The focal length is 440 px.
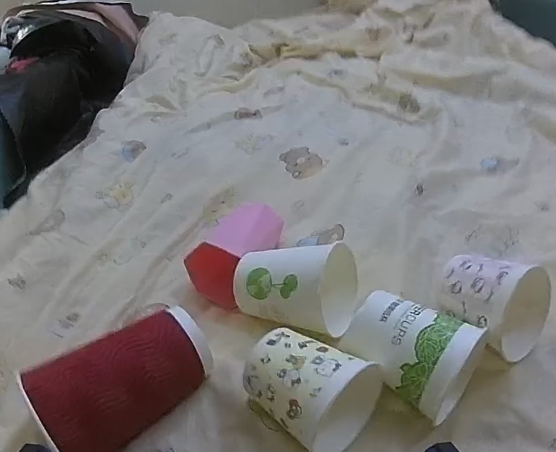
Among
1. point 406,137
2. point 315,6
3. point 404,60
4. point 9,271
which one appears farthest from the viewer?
point 315,6

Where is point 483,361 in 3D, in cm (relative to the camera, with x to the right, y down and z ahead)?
(15.3, 9.0, 28.5)

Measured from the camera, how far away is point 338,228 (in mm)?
426

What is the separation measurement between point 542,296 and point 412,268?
0.12m

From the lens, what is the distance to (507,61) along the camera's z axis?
0.77 meters

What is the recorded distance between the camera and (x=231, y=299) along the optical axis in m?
0.36

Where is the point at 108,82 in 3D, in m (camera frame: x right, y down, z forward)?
(-0.446, -0.414, 1.102)

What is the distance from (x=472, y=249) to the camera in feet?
1.25

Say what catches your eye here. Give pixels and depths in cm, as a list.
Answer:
- animal-print cup [312, 391]: 23.0 cm
- faceted cup [235, 252]: 35.4 cm
- dark red cup [117, 388]: 25.0 cm

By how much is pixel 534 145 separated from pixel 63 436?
62.8 cm

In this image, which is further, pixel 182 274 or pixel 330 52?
pixel 330 52

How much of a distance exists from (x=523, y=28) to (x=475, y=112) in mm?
843

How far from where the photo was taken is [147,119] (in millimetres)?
745

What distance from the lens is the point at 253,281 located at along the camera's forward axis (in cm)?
32.8

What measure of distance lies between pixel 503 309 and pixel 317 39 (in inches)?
40.40

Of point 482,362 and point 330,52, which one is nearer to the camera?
point 482,362

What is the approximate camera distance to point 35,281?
1.340 ft

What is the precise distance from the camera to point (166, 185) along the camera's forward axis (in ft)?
1.86
